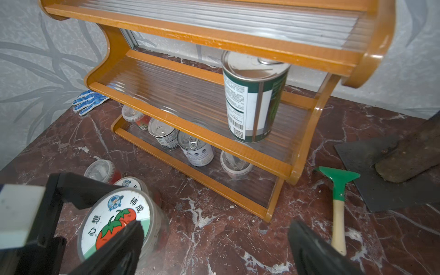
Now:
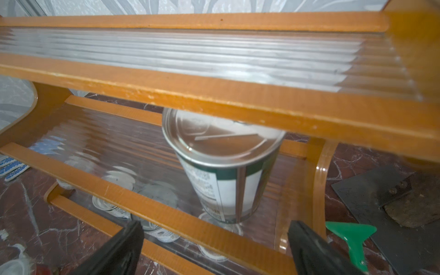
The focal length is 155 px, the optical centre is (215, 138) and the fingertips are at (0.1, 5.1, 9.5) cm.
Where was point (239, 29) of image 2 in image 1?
[271, 3]
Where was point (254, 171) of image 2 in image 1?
[268, 89]
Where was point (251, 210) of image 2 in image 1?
[262, 131]
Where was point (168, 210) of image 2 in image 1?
[207, 131]
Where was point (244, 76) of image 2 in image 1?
[271, 36]
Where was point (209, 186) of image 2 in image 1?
[242, 99]
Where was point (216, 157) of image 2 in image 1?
[248, 77]
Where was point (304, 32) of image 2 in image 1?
[314, 8]
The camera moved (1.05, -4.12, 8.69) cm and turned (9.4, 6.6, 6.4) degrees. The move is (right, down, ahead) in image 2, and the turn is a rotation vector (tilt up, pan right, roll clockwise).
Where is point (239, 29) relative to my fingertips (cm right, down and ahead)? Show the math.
In image 1: (271, 3)
Lens distortion: small, but non-square pixels can throw off triangulation
Depth by eye ≈ 11.9 cm
Right of the camera ≈ 1.9 cm
Down from the camera ≈ -7.9 cm
From the fingertips = (right, down, depth) − fingertips = (1.9, -7.9, 11.9) − (0.1, 5.1, 9.5) = (1.8, -13.0, 2.4) cm
Is that point where the fingertips would close? no
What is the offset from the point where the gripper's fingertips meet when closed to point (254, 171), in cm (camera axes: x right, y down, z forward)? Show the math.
In image 1: (268, 89)
Lens distortion: small, but non-square pixels can throw off triangulation
Depth by eye ≈ 8.1 cm
Right of the camera = (x − centre x) × depth / focal length = (254 − 215) × 8.1 / 155 = 2.0 cm
Down from the camera = (y − centre y) × depth / focal length = (171 − 138) × 8.1 / 155 = 1.7 cm
From the fingertips = (right, down, depth) − fingertips = (2.0, 1.7, 8.1) − (0.1, 5.1, 9.5) = (1.9, -3.4, -1.4) cm
Is that point where the fingertips would close? no
